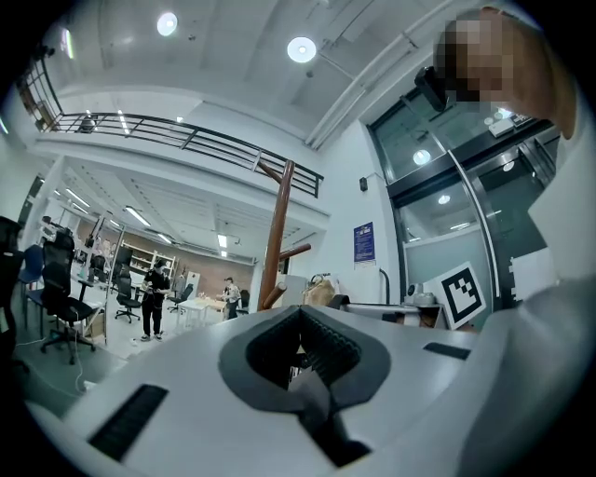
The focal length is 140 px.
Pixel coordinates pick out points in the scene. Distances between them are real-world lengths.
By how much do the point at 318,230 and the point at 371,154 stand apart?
151.7 centimetres

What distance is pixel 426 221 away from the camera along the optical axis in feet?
4.273

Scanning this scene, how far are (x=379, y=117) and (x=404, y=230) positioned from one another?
2474 millimetres

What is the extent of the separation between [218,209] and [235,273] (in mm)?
4262

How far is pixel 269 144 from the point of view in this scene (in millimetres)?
2652

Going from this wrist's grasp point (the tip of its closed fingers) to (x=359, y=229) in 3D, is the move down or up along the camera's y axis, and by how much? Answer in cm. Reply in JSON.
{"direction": "up", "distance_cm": 15.9}

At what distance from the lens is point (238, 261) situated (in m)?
5.960

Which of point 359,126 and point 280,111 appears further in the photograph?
point 280,111

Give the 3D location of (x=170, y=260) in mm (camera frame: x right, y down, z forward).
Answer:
(-5409, 961, 4723)

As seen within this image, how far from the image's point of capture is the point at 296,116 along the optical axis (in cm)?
289.8

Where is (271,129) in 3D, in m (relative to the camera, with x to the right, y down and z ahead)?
(-0.651, -2.632, 2.869)

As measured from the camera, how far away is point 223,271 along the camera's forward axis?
18.980 feet

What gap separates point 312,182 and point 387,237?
6.534 ft

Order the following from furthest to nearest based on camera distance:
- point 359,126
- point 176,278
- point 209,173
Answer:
point 176,278, point 359,126, point 209,173

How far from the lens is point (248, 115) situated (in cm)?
266.4

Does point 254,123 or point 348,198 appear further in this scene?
point 254,123

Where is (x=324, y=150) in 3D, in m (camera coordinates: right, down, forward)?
(0.651, -2.186, 3.153)

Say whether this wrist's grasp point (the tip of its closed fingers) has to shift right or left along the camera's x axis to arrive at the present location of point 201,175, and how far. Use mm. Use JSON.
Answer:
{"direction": "left", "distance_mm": 1346}

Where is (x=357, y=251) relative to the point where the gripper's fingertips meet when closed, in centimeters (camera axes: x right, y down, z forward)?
(72.6, 11.3, 156.7)

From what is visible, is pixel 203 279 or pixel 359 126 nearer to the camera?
pixel 359 126

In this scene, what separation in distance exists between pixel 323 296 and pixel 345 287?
0.958 ft

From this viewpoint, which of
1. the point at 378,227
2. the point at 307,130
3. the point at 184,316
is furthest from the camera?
the point at 184,316

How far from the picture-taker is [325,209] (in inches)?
94.52

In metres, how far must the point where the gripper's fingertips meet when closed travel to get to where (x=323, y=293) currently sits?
1.401

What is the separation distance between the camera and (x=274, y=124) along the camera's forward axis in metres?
2.913

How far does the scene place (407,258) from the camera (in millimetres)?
1403

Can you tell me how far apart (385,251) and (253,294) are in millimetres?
6097
